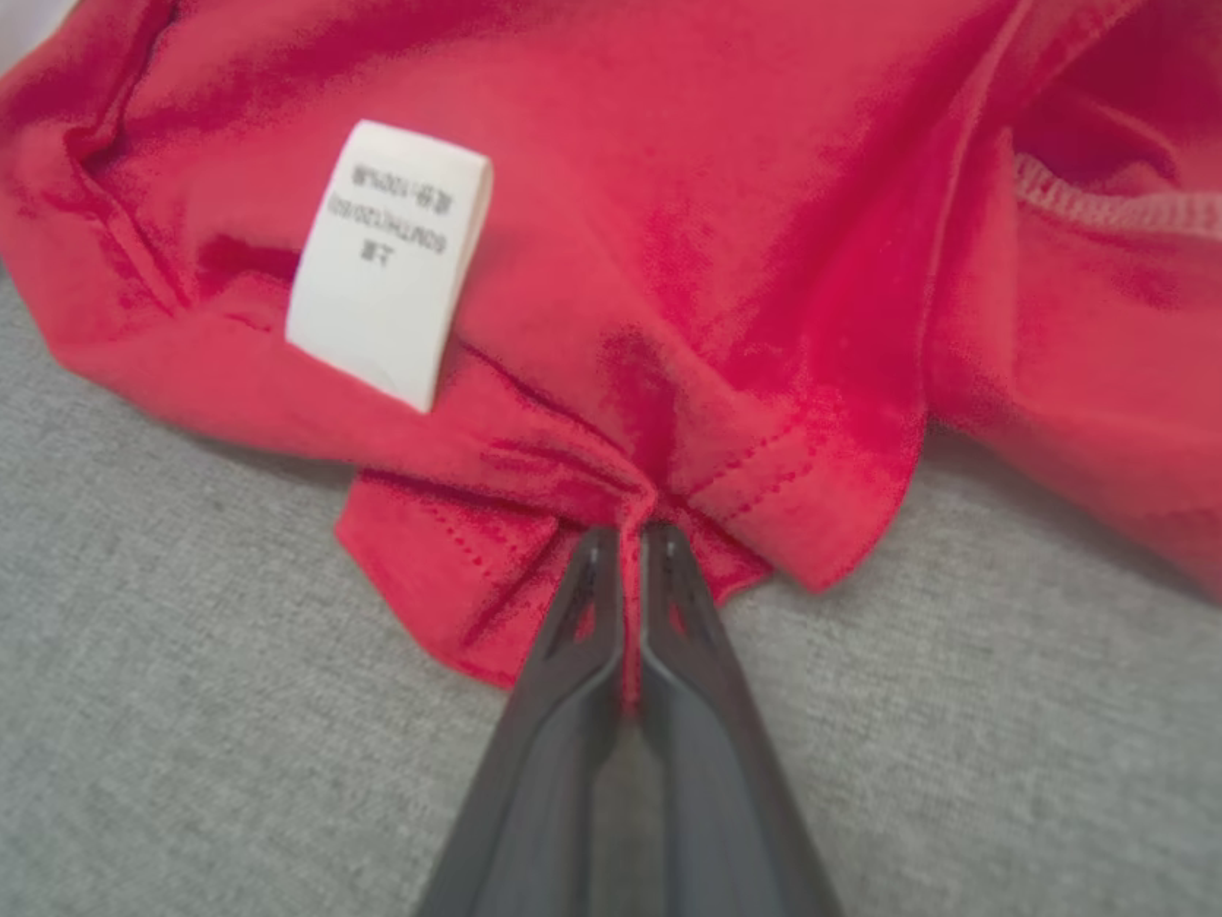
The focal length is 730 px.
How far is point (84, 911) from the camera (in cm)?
8.9
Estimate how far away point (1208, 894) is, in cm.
6.7
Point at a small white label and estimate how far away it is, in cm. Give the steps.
Pixel: (395, 228)
Endpoints: (353, 375), (421, 135)
Size in the image = sqrt((421 - 353)**2 + (375 - 135)**2) = 249 px
Real size ~ 3.1 cm
Depth = focal length * real size / size in the image = 730 * 3.1 / 249 = 9.1 cm
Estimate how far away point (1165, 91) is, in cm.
10.9
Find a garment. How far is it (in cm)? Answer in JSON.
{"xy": [974, 165], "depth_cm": 8.8}
